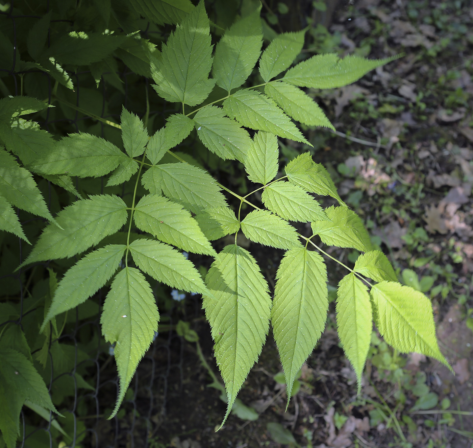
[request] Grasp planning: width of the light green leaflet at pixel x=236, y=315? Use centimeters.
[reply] 3.7 centimeters
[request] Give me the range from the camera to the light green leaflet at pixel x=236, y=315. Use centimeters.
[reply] 26.7 centimeters
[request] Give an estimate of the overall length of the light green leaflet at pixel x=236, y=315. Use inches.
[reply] 4.1 inches
